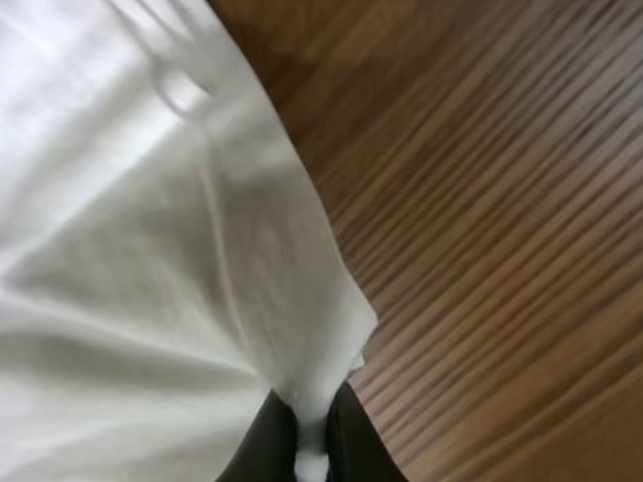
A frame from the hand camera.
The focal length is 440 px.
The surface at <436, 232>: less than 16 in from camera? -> Yes
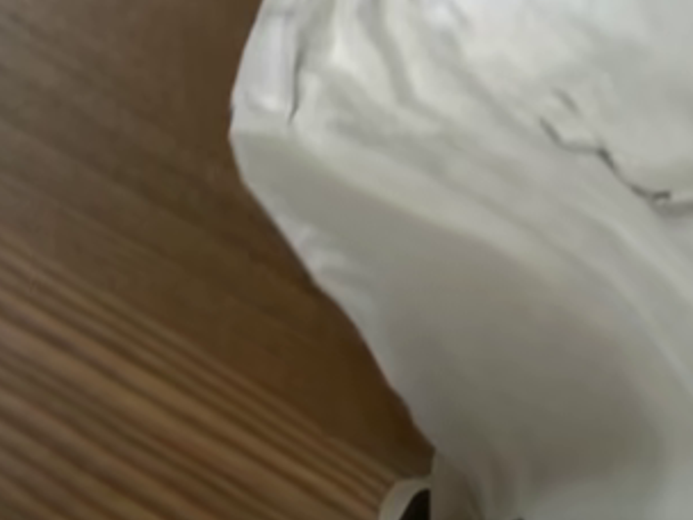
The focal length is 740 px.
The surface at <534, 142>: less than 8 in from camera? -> No
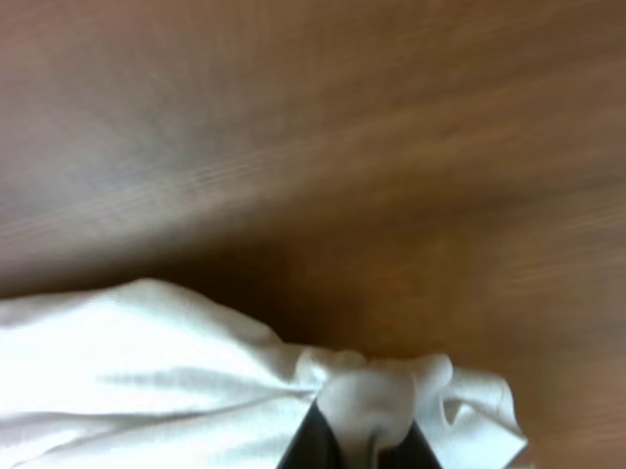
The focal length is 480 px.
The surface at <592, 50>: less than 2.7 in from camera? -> No
